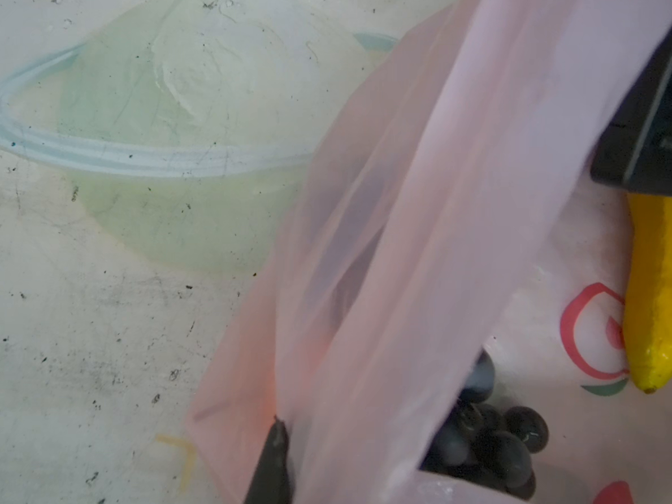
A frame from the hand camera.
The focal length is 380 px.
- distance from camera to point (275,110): 22.8 centimetres
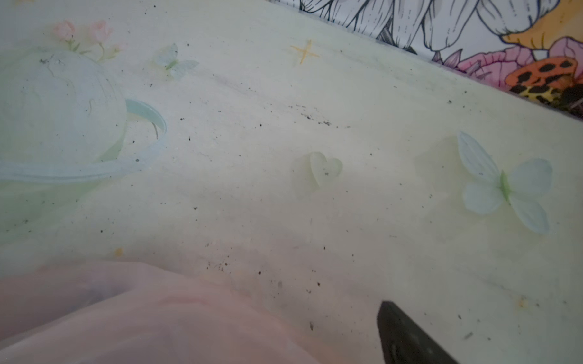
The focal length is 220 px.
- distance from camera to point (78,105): 21.5 centimetres
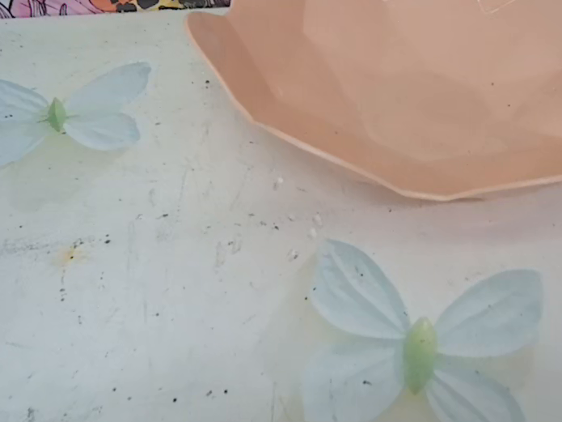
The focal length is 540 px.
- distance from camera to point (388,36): 34.6 centimetres
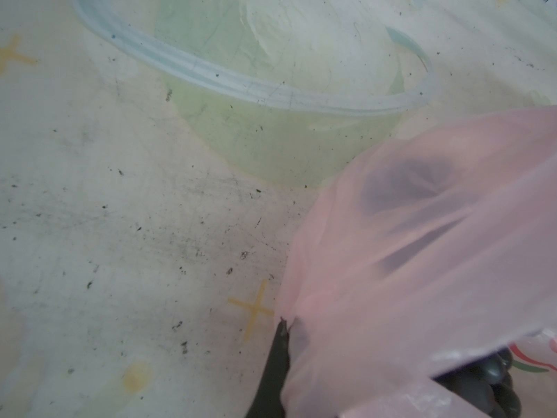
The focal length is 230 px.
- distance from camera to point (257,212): 15.0 centimetres
